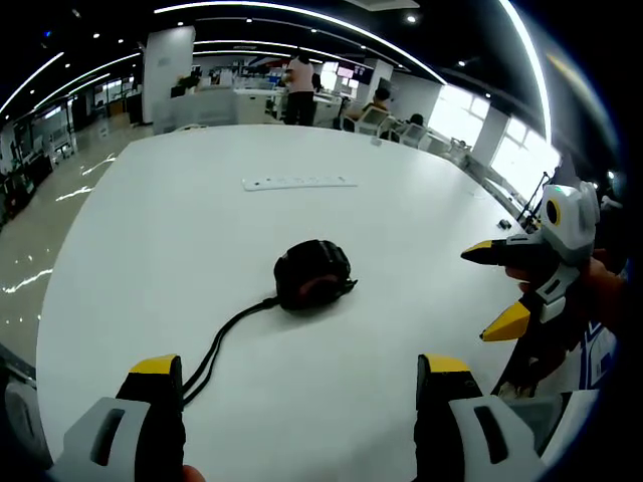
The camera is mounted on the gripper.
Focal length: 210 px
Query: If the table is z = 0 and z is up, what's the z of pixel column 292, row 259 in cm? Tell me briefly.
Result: Pixel column 292, row 259 is 7.3 centimeters above the table.
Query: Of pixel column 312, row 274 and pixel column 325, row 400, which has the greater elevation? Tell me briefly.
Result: Of pixel column 312, row 274 and pixel column 325, row 400, pixel column 312, row 274 is higher.
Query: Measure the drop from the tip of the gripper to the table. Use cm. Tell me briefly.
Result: The tool tip's height over the table is 12.1 centimeters.
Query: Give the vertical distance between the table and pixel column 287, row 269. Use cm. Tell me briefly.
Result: Pixel column 287, row 269 is 6.4 centimeters above the table.
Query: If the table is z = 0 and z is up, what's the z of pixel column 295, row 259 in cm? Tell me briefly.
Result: Measured up from the table, pixel column 295, row 259 is at 7.5 centimeters.
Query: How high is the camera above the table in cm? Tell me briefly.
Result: The lens's height over the table is 24.2 centimeters.
